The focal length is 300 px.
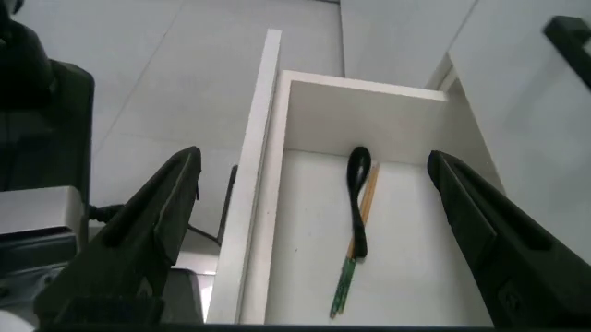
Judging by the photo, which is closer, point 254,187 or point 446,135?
point 254,187

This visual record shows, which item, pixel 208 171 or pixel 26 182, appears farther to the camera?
pixel 208 171

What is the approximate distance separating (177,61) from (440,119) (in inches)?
41.60

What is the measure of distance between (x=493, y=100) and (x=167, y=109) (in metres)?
0.946

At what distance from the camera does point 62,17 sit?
1.302 meters

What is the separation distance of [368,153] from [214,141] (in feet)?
2.093

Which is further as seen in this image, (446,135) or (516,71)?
(446,135)

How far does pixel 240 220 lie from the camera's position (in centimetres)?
23.5

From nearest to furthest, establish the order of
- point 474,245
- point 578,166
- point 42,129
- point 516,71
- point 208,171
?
point 474,245 → point 578,166 → point 516,71 → point 42,129 → point 208,171

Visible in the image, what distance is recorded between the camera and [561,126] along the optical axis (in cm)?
22.8

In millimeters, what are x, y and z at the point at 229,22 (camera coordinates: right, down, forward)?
(-284, -632, 1341)

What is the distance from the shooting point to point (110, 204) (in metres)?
0.796

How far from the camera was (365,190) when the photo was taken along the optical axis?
1.355 feet

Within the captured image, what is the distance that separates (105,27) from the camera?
1277 mm

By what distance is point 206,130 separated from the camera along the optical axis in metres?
0.964

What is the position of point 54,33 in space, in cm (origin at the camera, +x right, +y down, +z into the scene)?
(-97.9, -53.6, 123.1)

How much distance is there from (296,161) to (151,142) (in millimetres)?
663

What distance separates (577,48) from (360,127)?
8.77 inches

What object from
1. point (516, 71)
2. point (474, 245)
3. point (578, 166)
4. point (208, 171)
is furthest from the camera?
point (208, 171)

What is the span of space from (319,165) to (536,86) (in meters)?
0.254

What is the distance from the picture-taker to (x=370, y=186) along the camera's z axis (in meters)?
0.412

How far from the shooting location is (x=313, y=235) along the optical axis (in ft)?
1.219

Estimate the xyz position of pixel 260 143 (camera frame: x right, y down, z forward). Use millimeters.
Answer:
(-30, -19, 281)
